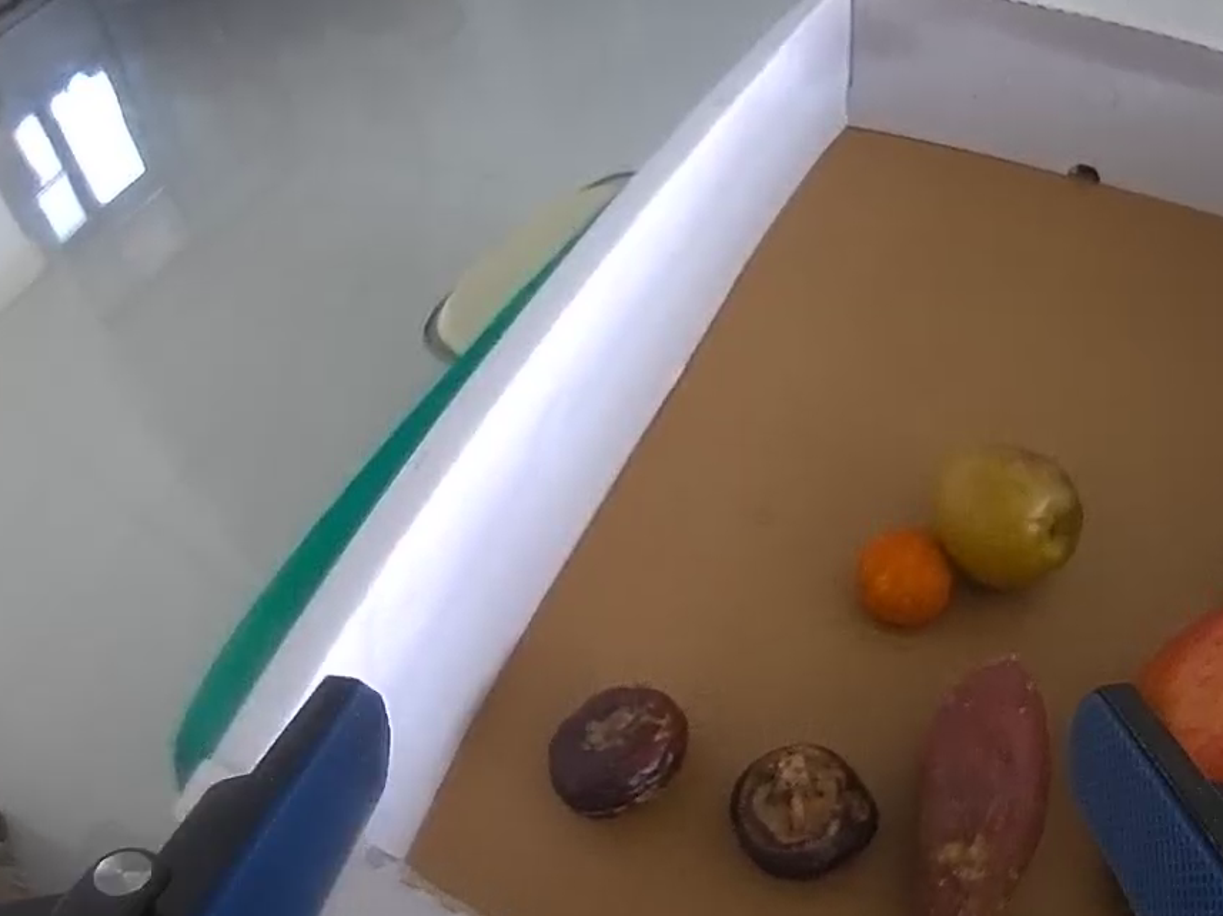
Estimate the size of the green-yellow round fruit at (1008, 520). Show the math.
Actual size: about 4.6 cm
Edge pixels: (1008, 447), (1008, 588)
Apparent size = 588 - 447 = 141 px
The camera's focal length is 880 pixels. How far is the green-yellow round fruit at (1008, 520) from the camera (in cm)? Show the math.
Depth = focal length * actual size / apparent size = 880 * 4.6 / 141 = 28.7 cm
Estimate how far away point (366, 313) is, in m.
1.320
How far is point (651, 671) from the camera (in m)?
0.284
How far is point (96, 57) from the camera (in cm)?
236.7
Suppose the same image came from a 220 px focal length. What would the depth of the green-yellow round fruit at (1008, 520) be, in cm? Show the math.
Depth = focal length * actual size / apparent size = 220 * 4.6 / 141 = 7.2 cm
